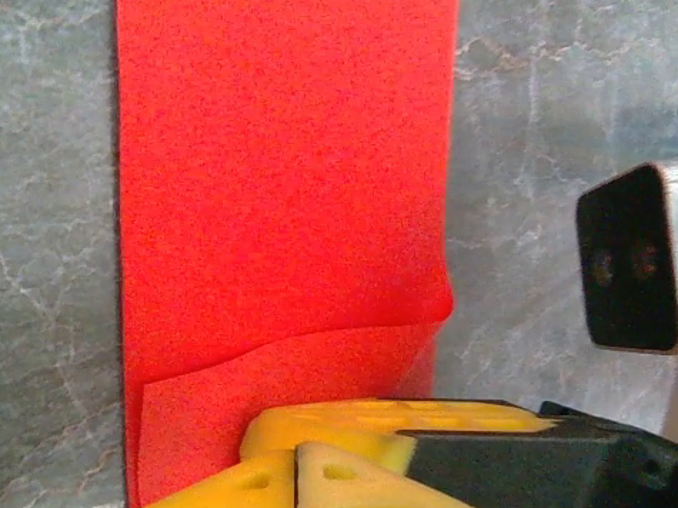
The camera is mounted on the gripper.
Please determine whether the paper @ <280, 136> is closer to the camera than pixel <498, 226>.
yes

Where along the depth axis is pixel <434, 463>, counting from the camera (inches)? Number only.
3.8

Under 1.9 inches from the camera, pixel <226, 464>?
no

Between pixel <620, 17> and the paper @ <280, 136>, how far is it (inches)? Number only.
7.3

So how far away from us is pixel <548, 77> in this picture (inches)? Number only.
7.8

